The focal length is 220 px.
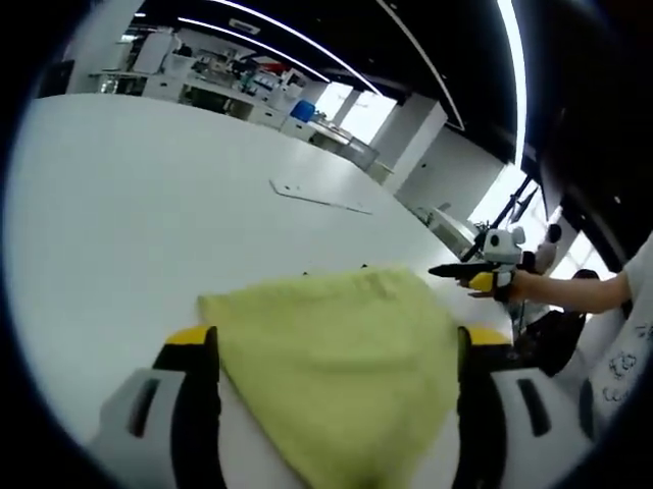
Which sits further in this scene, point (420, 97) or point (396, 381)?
point (420, 97)

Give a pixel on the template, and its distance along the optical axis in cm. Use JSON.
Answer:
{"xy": [318, 198], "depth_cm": 45.3}

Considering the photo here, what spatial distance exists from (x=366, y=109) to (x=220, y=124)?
5.934 m

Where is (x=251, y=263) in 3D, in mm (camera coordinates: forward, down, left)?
(209, 25, 87)

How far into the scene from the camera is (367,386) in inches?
6.05

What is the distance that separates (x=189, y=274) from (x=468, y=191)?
207.72 inches

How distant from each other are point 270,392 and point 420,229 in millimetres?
790

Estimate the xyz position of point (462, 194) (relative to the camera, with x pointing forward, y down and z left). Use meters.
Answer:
(4.296, -1.045, -2.933)

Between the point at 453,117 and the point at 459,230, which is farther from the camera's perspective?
the point at 453,117

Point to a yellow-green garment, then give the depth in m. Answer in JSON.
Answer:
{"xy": [342, 362], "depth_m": 0.164}

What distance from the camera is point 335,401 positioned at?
0.127 metres

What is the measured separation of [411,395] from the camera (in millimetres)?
163

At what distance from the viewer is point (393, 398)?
5.98 inches

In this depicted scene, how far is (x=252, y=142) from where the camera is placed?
54.9 centimetres

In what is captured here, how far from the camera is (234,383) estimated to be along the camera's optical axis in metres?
0.106

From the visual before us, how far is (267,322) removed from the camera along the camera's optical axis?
160mm

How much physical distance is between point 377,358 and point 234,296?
0.146 m

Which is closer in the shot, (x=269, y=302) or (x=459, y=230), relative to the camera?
(x=269, y=302)

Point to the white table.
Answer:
[133, 204]

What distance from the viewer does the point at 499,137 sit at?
312.8 centimetres
